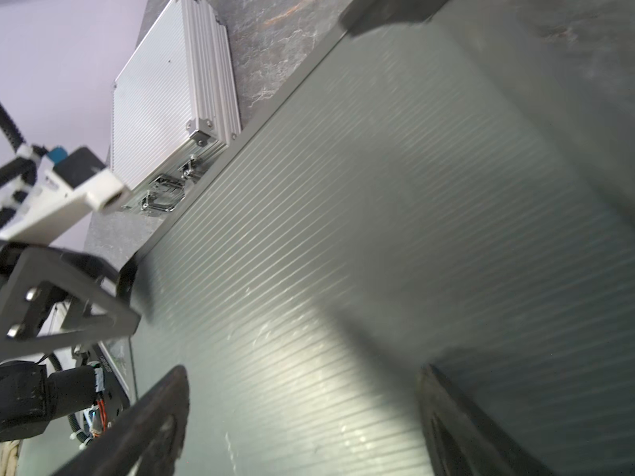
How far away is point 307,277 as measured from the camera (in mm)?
129

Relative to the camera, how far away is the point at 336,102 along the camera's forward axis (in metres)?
0.131

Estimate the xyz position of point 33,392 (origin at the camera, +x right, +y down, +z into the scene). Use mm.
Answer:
(-385, 195, 341)

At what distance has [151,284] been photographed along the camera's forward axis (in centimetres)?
20.4

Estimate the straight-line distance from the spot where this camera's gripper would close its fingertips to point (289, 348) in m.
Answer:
0.035

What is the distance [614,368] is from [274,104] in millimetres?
167

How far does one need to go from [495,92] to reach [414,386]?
10.3 cm

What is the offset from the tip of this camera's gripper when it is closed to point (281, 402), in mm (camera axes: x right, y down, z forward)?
(-12, 25, 33)

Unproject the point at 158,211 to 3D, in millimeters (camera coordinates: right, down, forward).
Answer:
(-231, -36, 372)

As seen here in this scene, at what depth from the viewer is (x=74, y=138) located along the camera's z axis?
529 mm

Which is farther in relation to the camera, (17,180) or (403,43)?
(17,180)

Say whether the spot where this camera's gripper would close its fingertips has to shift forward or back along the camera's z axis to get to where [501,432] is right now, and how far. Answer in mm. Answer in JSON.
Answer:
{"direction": "back", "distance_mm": 28}

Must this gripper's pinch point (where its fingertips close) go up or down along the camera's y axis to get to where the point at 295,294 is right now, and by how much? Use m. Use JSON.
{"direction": "up", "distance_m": 0.022}

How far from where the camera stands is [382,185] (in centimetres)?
11.5

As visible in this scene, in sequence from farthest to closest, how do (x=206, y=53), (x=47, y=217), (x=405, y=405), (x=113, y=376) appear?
(x=113, y=376) → (x=206, y=53) → (x=47, y=217) → (x=405, y=405)

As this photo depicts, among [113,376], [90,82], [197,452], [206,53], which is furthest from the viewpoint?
[90,82]

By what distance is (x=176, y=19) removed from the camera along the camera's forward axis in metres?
0.300

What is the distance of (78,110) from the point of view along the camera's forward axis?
521 millimetres

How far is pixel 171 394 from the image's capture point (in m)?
0.083

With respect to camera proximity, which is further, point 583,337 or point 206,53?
point 206,53

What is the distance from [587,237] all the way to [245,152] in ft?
0.506

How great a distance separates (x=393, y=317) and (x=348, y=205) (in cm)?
4.8

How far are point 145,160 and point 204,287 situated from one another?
228 millimetres

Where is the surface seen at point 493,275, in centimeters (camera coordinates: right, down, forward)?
(5.8, 1.1, 9.3)

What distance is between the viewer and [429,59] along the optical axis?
0.110 metres

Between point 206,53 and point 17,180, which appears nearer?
point 17,180

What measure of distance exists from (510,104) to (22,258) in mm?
265
